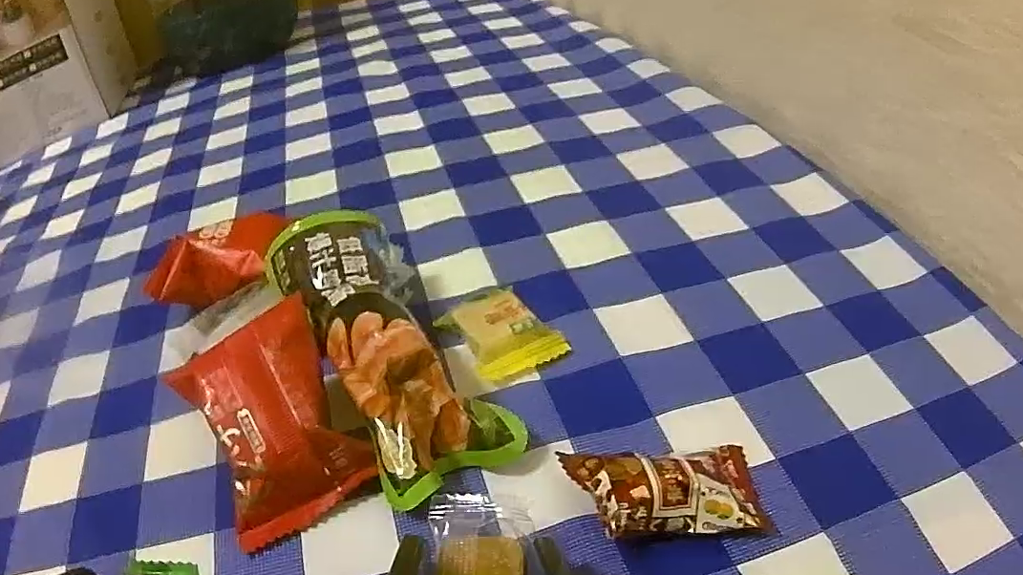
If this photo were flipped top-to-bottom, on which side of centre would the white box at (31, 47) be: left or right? left
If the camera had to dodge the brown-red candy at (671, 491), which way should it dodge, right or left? left
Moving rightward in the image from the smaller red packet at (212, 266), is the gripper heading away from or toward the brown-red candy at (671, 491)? toward
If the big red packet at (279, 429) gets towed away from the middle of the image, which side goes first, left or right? left
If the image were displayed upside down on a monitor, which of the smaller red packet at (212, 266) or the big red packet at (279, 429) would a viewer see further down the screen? the smaller red packet
